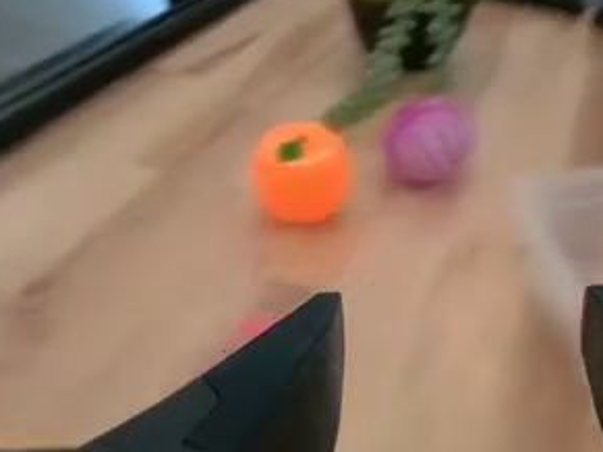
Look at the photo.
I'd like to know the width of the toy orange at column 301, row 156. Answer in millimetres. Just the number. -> 51
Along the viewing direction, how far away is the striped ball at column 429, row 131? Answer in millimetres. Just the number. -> 387
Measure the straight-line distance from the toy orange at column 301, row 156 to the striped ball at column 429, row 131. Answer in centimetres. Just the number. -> 8.2
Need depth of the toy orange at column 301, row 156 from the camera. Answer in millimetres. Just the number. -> 344
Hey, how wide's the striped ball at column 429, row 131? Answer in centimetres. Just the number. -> 5.2
